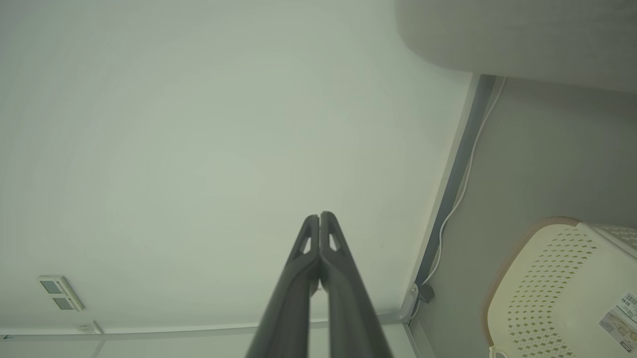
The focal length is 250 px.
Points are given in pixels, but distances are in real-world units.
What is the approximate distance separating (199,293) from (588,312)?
1012 millimetres

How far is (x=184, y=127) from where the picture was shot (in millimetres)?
591

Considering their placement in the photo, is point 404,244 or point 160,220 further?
point 404,244

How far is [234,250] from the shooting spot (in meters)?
0.791

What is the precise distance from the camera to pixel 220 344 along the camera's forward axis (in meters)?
0.925

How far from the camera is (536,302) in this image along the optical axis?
1.436 ft

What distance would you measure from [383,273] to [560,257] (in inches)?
23.15

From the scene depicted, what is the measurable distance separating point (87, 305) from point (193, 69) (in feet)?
3.011

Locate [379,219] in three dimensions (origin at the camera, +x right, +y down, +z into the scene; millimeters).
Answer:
(200, 68, 796)

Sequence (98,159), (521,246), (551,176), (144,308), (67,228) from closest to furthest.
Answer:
(521,246) < (551,176) < (98,159) < (67,228) < (144,308)

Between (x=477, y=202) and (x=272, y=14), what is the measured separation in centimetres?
68.9

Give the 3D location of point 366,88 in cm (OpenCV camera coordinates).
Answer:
(11.8, -26.6, 59.3)

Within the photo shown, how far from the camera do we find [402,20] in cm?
36.4

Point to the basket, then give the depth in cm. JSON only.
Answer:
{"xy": [562, 283], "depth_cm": 41.4}

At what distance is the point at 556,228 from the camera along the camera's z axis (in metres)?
0.342

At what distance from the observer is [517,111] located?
545mm

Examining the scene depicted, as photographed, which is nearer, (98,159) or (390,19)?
(390,19)

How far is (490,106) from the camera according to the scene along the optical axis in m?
0.620
